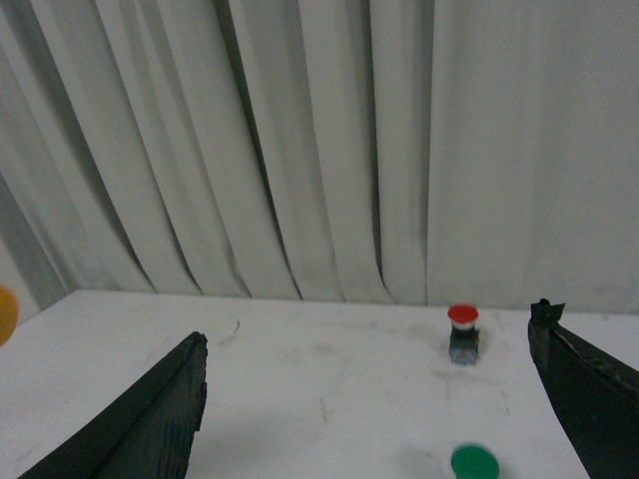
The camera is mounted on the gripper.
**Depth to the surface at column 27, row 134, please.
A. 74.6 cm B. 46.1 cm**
A

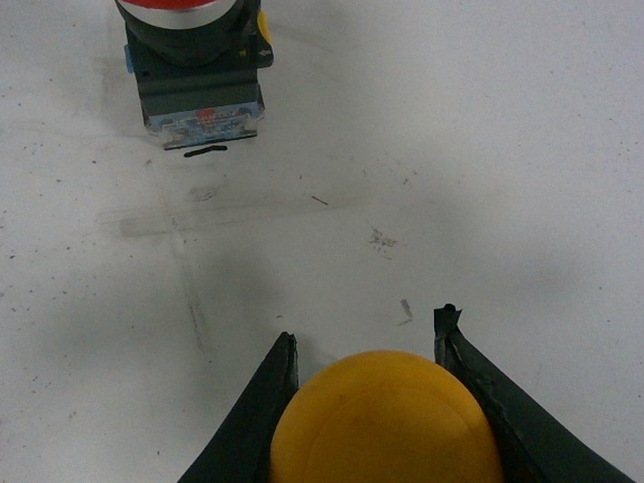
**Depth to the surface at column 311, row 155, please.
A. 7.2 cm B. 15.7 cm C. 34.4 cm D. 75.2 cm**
B

